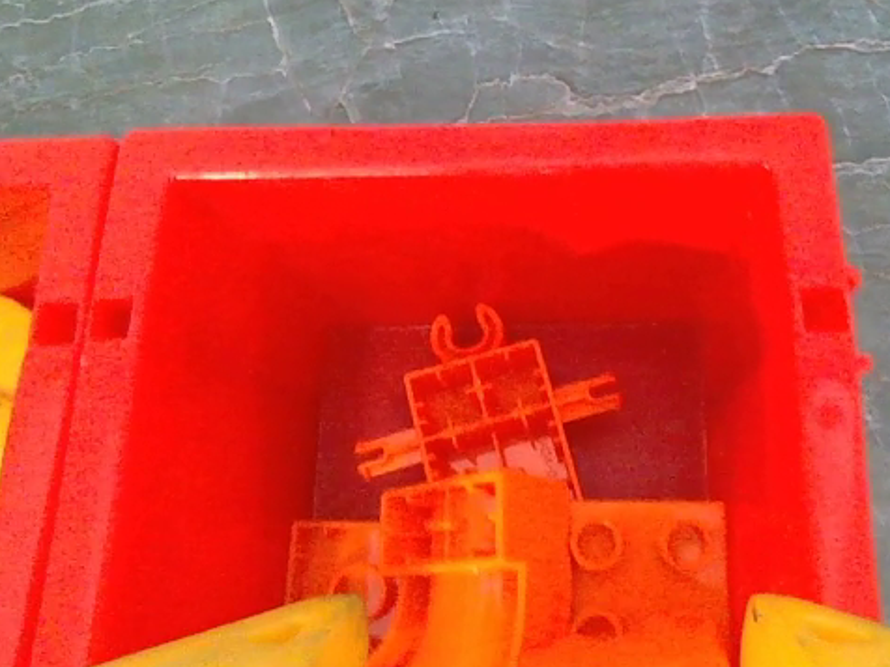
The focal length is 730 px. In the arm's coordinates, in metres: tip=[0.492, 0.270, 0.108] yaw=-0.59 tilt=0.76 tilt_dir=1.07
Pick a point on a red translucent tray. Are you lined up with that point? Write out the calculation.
Red translucent tray: at (455, 148)
Where the gripper would land if lowered vertically: (573, 619)
Offset right in the picture: about -0.018 m
Offset up in the picture: about 0.075 m
Picture right, in the arm's axes = (cos(yaw), sin(yaw)) = (cos(-0.59), sin(-0.59)) = (0.831, -0.556)
Picture up, in the arm's axes = (-sin(yaw), cos(yaw)) = (0.556, 0.831)
Move = offset right * picture right + offset up * picture up = -0.018 * (0.831, -0.556) + 0.075 * (0.556, 0.831) = (0.027, 0.072) m
Target = tip + move = (0.492, 0.270) + (0.027, 0.072) = (0.519, 0.342) m
Distance to move = sqrt(0.027^2 + 0.072^2) = 0.077 m
Lined up (within 0.02 m)? 0.077 >= 0.02, so no
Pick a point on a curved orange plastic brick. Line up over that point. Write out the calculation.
Curved orange plastic brick: at (449, 652)
Where the gripper would land if lowered vertically: (573, 619)
Offset right in the picture: about -0.021 m
Offset up in the picture: about -0.005 m
Picture right, in the arm's axes = (cos(yaw), sin(yaw)) = (cos(-0.59), sin(-0.59)) = (0.831, -0.556)
Picture up, in the arm's axes = (-sin(yaw), cos(yaw)) = (0.556, 0.831)
Move = offset right * picture right + offset up * picture up = -0.021 * (0.831, -0.556) + (-0.005) * (0.556, 0.831) = (-0.020, 0.008) m
Target = tip + move = (0.492, 0.270) + (-0.020, 0.008) = (0.472, 0.278) m
Distance to move = sqrt((-0.020)^2 + 0.008^2) = 0.022 m
Lined up before moving (within 0.02 m)? 0.022 >= 0.02, so no
